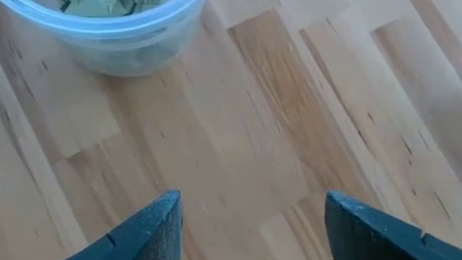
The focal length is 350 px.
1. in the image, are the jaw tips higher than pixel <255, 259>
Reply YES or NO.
YES
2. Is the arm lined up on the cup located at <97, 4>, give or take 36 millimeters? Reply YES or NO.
NO
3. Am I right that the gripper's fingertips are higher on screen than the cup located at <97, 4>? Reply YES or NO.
NO
